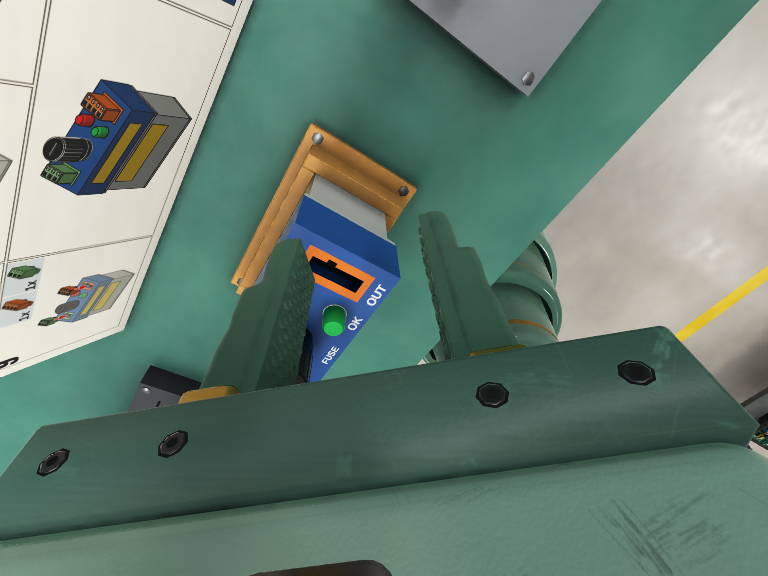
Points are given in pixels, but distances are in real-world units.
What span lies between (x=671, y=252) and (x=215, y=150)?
4.985ft

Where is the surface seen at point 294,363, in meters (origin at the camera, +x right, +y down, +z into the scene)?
(-0.026, 0.022, 0.117)

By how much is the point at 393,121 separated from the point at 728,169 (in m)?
1.388

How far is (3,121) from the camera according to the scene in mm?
166

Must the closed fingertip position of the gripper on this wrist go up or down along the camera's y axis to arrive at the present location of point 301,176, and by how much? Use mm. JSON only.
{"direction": "up", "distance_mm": 55}

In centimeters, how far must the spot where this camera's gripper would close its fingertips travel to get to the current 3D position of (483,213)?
17.6

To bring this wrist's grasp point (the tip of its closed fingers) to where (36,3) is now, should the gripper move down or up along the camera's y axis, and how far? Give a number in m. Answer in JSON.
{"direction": "up", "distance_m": 0.090}

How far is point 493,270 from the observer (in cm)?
33.2

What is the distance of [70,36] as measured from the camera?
0.163 m

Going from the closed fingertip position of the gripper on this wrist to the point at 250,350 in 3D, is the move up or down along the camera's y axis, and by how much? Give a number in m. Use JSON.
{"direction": "down", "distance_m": 0.030}

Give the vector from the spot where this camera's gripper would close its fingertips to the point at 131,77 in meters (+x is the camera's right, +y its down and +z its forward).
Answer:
(-0.116, -0.088, 0.043)

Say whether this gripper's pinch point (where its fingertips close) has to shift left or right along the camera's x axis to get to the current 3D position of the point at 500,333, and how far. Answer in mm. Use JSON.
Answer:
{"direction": "right", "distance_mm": 33}

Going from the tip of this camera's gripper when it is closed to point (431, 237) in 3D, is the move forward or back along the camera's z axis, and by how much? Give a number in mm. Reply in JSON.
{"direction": "back", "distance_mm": 24}

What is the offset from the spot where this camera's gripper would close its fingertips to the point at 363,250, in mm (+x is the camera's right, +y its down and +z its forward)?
(-3, -4, 50)

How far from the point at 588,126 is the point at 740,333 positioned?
6.016ft

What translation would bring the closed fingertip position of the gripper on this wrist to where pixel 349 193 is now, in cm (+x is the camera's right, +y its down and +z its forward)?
(-1.5, -4.7, 10.8)

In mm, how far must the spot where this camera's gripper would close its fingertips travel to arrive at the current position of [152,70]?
153

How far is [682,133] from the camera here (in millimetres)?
1113

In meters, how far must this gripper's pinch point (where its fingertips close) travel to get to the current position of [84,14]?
0.149

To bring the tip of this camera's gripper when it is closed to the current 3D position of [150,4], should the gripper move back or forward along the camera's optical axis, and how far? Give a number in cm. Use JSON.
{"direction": "forward", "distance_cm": 2.7}
